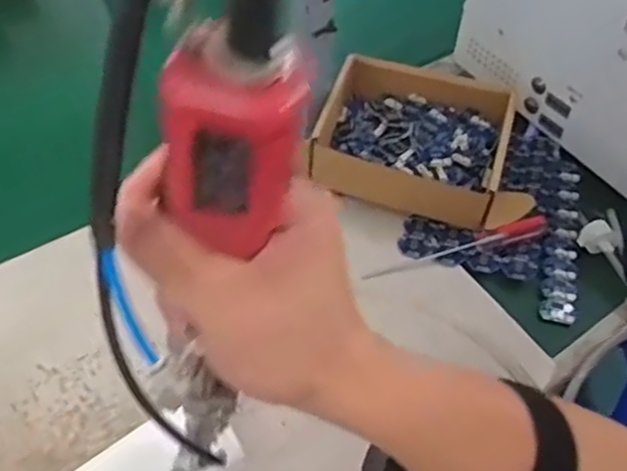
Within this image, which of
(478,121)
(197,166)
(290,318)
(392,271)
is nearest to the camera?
(197,166)

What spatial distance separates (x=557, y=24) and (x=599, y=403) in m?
0.813

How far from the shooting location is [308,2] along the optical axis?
56.9cm

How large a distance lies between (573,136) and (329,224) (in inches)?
18.46

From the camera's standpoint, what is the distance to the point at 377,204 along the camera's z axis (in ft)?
2.091

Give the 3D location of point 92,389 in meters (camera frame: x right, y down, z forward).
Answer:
(-0.165, 0.115, 0.539)

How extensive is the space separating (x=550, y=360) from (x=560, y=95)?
0.258 meters

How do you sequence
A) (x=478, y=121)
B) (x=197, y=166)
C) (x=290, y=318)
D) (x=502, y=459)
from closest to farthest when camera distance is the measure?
(x=197, y=166)
(x=290, y=318)
(x=502, y=459)
(x=478, y=121)

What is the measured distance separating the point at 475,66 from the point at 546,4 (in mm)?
125

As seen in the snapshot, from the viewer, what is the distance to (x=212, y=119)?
7.90 inches

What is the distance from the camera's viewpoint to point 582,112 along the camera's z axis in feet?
2.107

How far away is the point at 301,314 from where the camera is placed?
264mm

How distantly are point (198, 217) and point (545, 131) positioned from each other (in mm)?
534

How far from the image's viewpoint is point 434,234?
0.630m

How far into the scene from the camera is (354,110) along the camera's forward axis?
0.692 meters

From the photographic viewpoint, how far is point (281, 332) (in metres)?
0.263

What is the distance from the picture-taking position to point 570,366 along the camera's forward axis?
0.554m

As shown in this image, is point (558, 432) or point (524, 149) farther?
point (524, 149)

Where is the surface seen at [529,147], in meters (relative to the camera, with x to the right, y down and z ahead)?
(0.210, -0.085, 0.686)

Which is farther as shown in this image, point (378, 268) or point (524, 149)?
point (524, 149)

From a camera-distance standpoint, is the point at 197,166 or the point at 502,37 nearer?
the point at 197,166

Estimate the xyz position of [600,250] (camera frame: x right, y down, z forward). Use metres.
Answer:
(0.253, 0.013, 0.618)

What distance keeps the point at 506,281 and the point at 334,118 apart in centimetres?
22.1
